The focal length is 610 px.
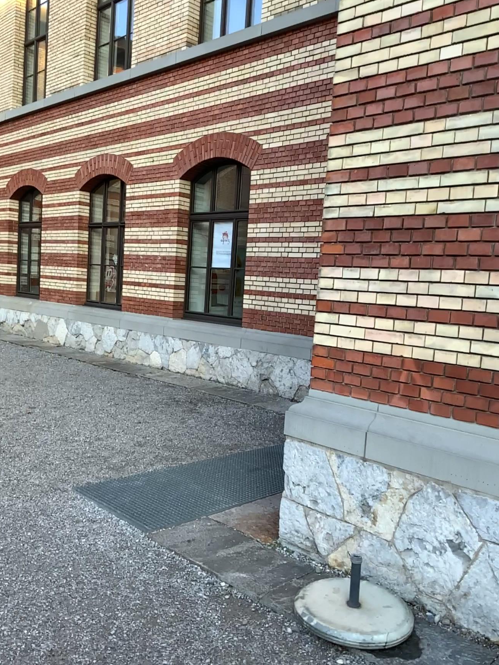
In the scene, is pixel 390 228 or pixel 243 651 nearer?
pixel 243 651

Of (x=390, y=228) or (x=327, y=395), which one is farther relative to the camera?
(x=327, y=395)

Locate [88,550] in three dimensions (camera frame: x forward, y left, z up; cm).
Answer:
(364, 96, -131)

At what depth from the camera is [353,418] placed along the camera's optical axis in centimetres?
353

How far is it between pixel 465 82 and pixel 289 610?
284 cm

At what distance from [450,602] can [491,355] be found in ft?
4.16

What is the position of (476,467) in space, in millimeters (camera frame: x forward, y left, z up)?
(2997, -1123, -667)

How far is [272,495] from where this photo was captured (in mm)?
4779

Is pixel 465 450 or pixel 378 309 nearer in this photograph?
pixel 465 450

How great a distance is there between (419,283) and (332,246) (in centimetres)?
66

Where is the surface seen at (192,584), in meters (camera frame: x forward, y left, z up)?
(3.31, 0.31, -1.38)

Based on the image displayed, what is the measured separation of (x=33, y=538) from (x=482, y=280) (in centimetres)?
302

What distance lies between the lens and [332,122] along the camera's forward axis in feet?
12.2

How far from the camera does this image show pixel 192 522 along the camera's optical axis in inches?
164

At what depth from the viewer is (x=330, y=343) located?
12.2ft

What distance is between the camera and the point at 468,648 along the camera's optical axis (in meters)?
2.84

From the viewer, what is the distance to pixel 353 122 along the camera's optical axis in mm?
3594

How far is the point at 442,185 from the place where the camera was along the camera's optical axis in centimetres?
319

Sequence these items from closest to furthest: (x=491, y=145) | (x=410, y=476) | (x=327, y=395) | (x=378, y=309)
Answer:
(x=491, y=145)
(x=410, y=476)
(x=378, y=309)
(x=327, y=395)

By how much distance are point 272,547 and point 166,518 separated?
0.84 metres

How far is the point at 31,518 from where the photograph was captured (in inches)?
159

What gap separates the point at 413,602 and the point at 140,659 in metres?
1.44

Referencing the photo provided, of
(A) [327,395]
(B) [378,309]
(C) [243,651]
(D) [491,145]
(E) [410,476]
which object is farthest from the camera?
(A) [327,395]
